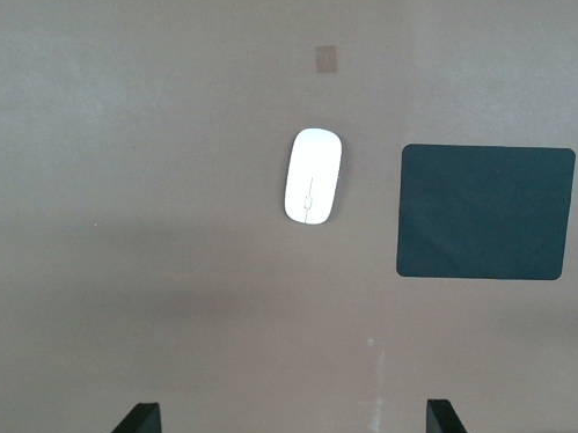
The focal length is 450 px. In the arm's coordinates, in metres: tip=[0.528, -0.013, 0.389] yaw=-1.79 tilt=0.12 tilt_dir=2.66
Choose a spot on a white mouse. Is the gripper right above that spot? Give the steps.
White mouse: pixel (316, 148)
Where the gripper would land: (325, 226)
Gap right in the image ≈ -0.008 m
Gap up in the image ≈ 0.094 m
Image right, in the arm's axes = (cos(yaw), sin(yaw)) = (cos(-1.79), sin(-1.79)) = (-0.217, -0.976)
Image up, in the arm's axes = (-sin(yaw), cos(yaw)) = (0.976, -0.217)
Move = gap right × image right + gap up × image up = -0.008 × (-0.217, -0.976) + 0.094 × (0.976, -0.217) = (0.093, -0.013) m
New position = tip + move = (0.528, -0.013) + (0.093, -0.013) = (0.621, -0.026) m
Distance to move = √(0.093² + (-0.013)²) = 0.094 m
Lined up (within 0.02 m)? 0.094 ≥ 0.02, so no
